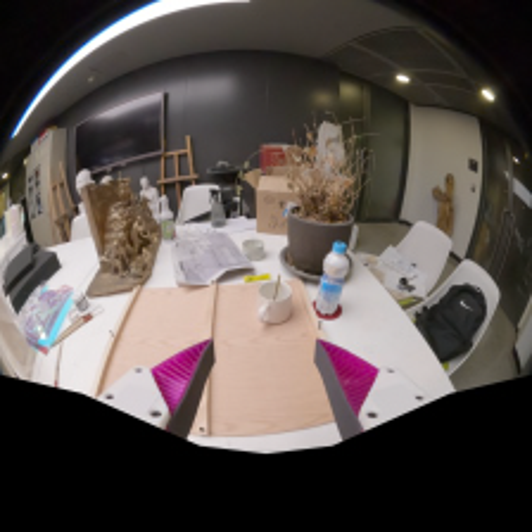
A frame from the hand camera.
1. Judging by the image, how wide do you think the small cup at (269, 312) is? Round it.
8 cm
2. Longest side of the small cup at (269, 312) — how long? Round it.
11 cm
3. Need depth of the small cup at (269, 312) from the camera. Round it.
50 cm
